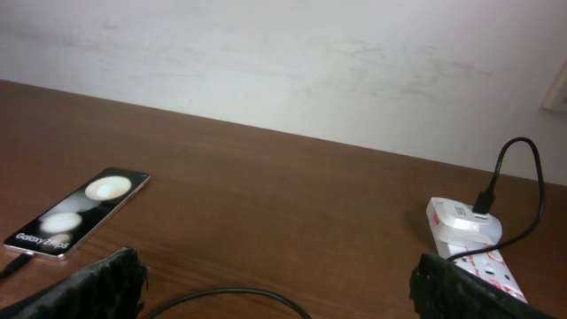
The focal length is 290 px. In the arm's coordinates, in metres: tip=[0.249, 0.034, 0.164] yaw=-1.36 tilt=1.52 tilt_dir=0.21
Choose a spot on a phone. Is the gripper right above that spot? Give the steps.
Phone: pixel (50, 237)
Going straight down, the gripper lands: below the picture
Error right in the picture ≈ -0.236 m
Error up in the picture ≈ 0.163 m
Picture right, in the arm's axes = (cos(yaw), sin(yaw)) = (cos(-1.36), sin(-1.36)) = (0.209, -0.978)
Picture up, in the arm's axes = (-sin(yaw), cos(yaw)) = (0.978, 0.209)
Move = error right × picture right + error up × picture up = -0.236 × (0.209, -0.978) + 0.163 × (0.978, 0.209) = (0.110, 0.265) m
New position = tip + move = (0.249, 0.034) + (0.110, 0.265) = (0.359, 0.299) m
Length of the move = √(0.110² + 0.265²) = 0.287 m
Lined up (within 0.02 m)? 0.287 ≥ 0.02, so no
